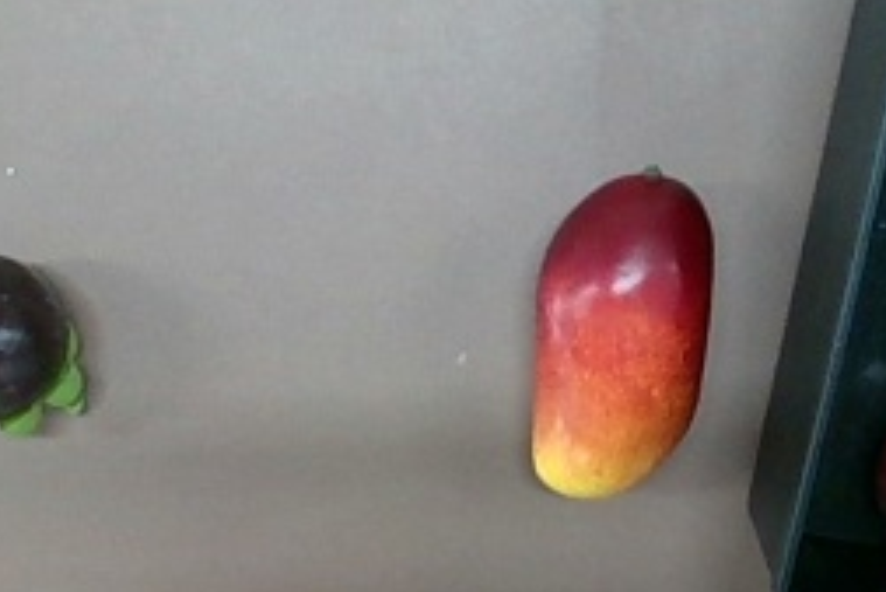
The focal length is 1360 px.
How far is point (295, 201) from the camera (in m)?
0.523
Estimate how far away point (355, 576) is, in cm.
55.1
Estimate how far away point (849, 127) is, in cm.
47.0
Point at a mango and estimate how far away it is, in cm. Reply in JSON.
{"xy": [628, 331], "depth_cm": 47.4}
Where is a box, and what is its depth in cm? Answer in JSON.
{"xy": [845, 218], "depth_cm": 44.8}
